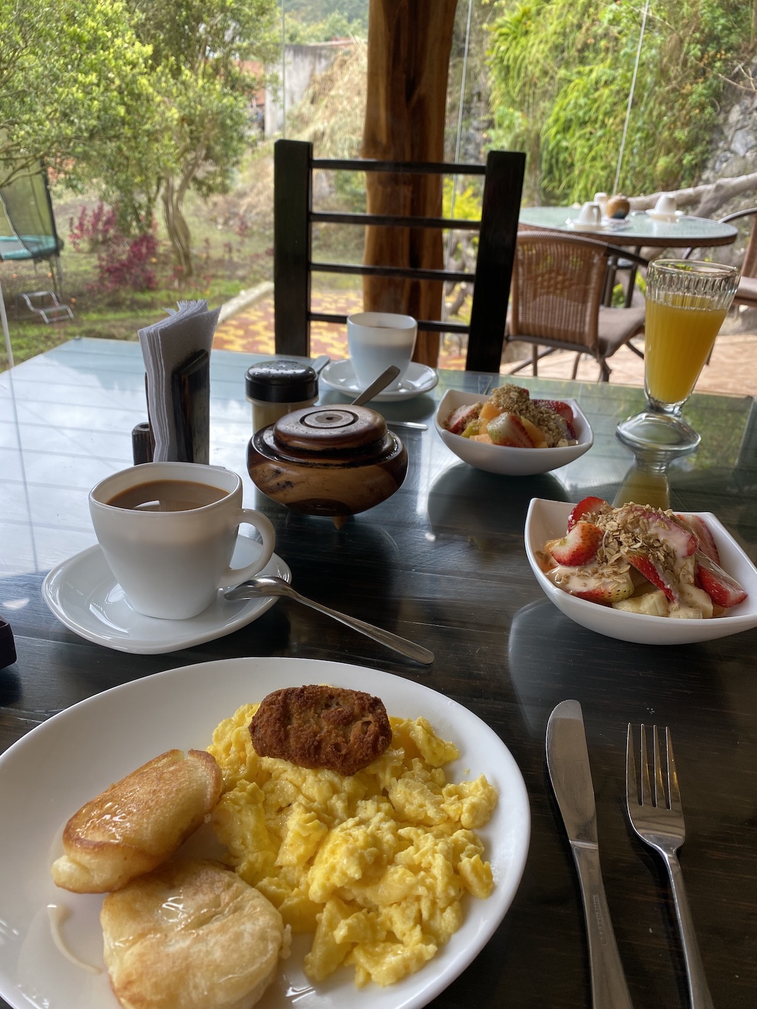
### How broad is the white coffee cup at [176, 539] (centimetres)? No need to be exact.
9cm

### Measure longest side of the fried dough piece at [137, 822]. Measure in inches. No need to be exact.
3in

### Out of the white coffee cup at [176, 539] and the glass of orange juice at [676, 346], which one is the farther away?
The glass of orange juice

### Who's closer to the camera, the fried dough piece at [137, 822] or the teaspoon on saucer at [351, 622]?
The fried dough piece

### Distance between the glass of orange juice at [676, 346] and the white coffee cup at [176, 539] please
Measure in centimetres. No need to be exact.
55cm

